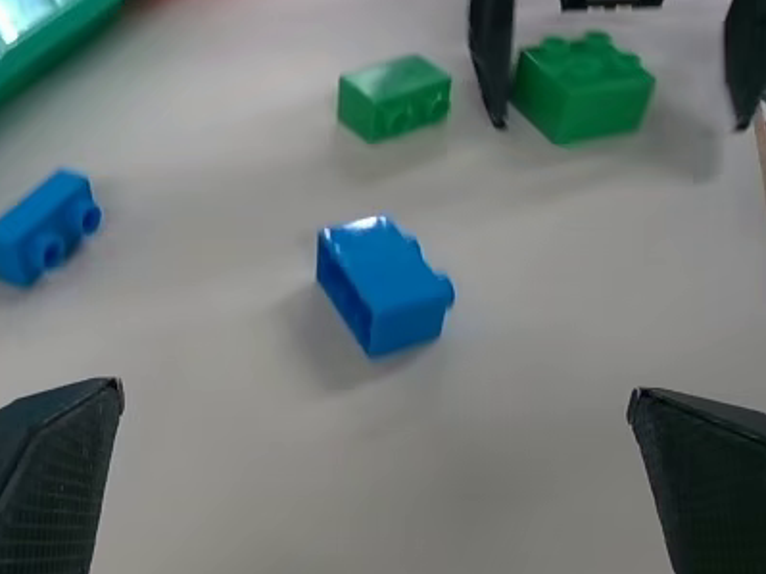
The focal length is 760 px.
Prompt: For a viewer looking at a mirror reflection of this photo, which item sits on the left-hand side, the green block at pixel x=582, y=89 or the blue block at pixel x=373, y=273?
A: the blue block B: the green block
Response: B

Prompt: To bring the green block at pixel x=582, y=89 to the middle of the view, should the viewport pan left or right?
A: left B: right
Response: B

